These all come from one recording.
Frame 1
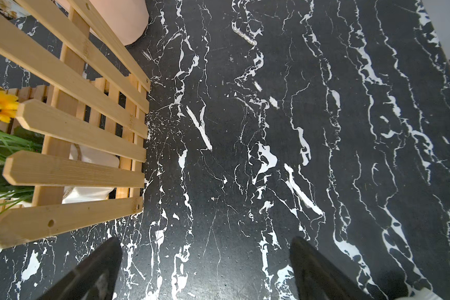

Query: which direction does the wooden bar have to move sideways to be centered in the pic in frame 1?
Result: Right
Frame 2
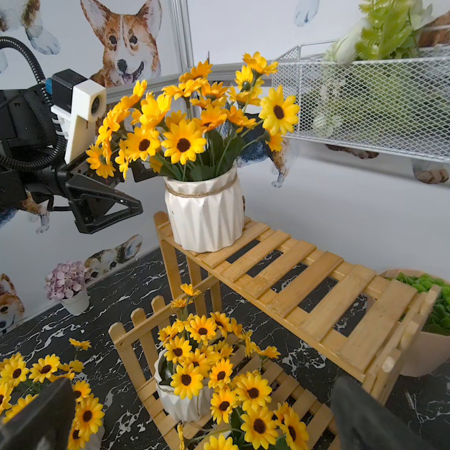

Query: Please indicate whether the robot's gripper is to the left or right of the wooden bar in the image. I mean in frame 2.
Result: Left
